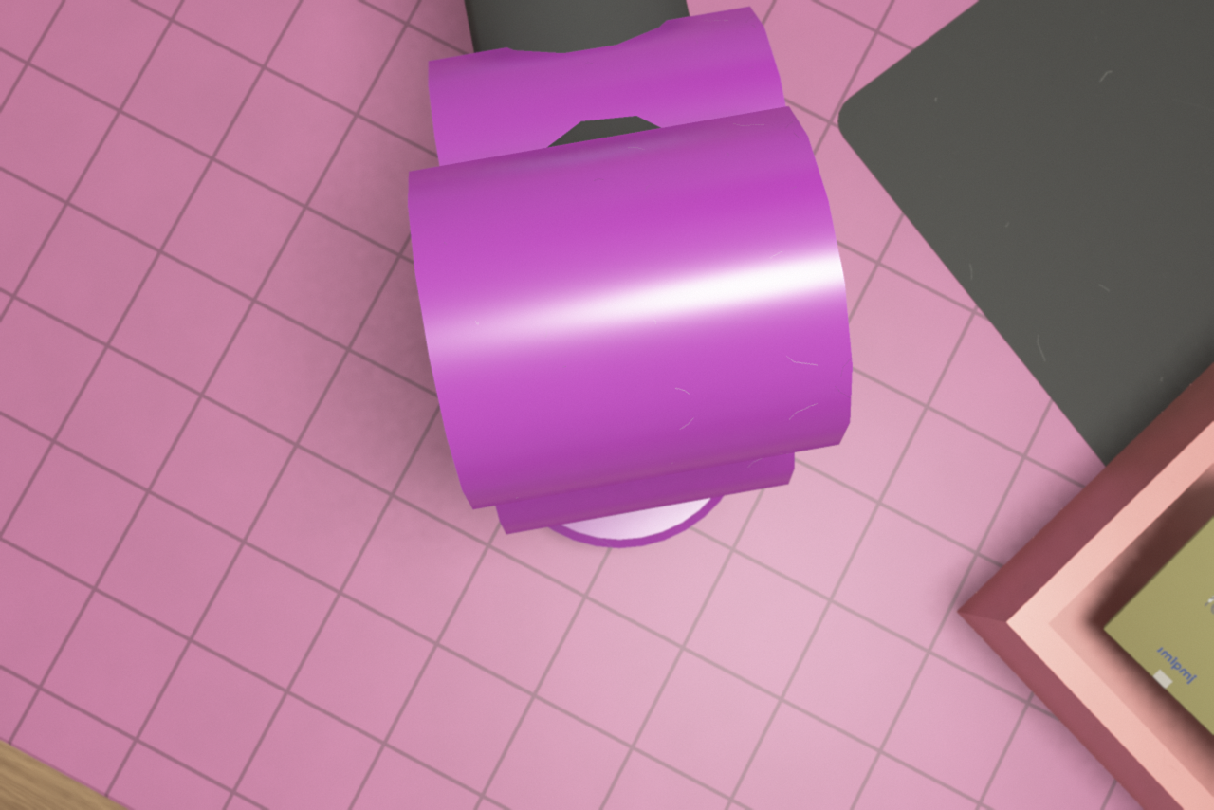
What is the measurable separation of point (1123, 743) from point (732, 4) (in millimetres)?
368

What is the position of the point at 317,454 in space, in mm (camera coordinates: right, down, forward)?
(-132, 23, 605)

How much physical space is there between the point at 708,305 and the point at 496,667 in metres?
0.339

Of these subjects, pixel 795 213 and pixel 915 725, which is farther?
pixel 915 725

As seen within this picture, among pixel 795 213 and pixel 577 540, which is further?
pixel 577 540

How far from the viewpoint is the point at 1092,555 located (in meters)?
0.527

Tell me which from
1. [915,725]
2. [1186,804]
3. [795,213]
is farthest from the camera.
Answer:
[915,725]

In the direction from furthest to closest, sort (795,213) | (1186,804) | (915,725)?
(915,725) → (1186,804) → (795,213)

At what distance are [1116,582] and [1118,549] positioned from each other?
0.078 metres

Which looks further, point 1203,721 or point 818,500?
point 818,500

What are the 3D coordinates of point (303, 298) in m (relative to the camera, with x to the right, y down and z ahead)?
(-0.140, -0.049, 0.612)

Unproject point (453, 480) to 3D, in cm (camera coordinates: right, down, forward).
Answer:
(-7.0, 3.4, 60.5)

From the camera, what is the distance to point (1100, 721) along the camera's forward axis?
521 mm

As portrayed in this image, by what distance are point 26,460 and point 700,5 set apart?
1.233 feet

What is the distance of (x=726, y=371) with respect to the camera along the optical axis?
0.302m

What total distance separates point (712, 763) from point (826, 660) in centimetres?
6.9

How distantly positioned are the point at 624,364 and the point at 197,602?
1.204 feet

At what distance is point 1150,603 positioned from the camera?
55.5 centimetres

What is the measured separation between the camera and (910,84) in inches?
24.52

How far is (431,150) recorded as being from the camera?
0.619 metres

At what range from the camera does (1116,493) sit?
55.4cm

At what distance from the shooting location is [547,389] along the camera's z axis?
30.0 centimetres

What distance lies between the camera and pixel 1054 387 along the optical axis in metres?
0.609
